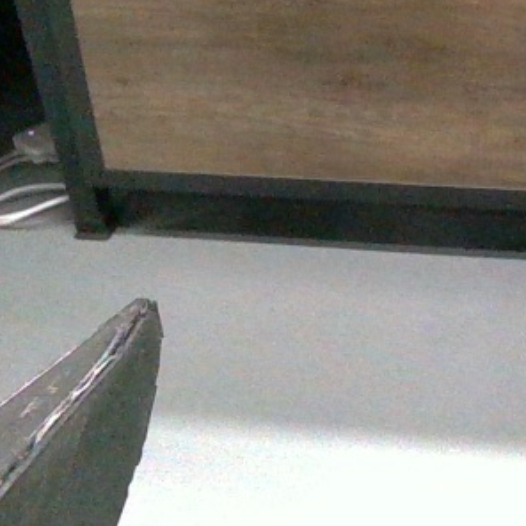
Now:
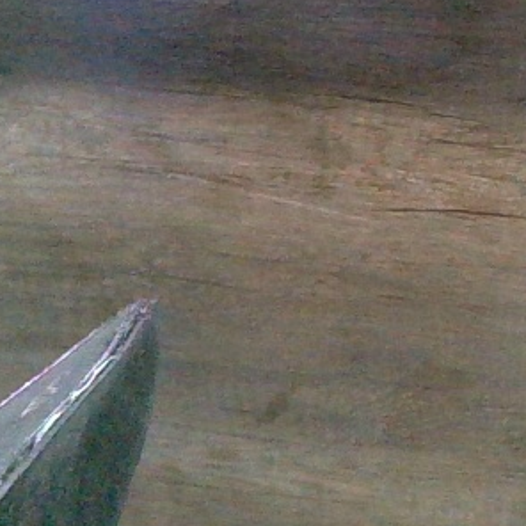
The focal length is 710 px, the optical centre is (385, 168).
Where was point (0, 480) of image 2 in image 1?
on the gripper
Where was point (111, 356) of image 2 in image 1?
on the gripper
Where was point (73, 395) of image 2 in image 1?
on the gripper
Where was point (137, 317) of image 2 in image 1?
on the gripper
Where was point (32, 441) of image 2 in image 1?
on the gripper
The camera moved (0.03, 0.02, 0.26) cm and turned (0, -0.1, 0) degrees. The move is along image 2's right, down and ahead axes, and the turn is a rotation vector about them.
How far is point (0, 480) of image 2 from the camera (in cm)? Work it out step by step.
In image 1: it moves with the camera, so can't triangulate
Estimated depth ≈ 6.6 cm
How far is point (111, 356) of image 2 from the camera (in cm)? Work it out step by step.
In image 1: it moves with the camera, so can't triangulate
Estimated depth ≈ 8.5 cm
